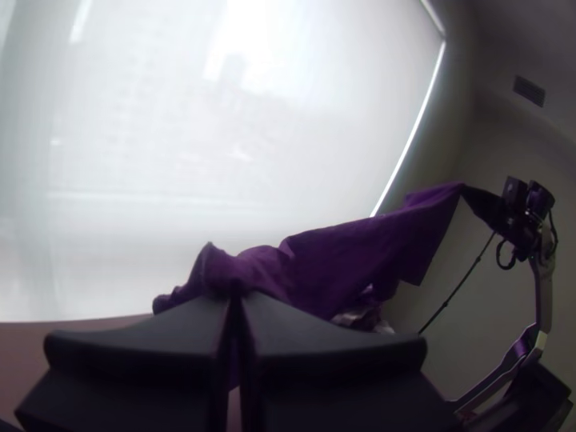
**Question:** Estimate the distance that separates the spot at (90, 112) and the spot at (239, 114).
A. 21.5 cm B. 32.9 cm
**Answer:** B

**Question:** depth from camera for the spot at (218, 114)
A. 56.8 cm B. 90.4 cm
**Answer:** A

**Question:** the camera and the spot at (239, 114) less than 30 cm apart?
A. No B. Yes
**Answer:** A

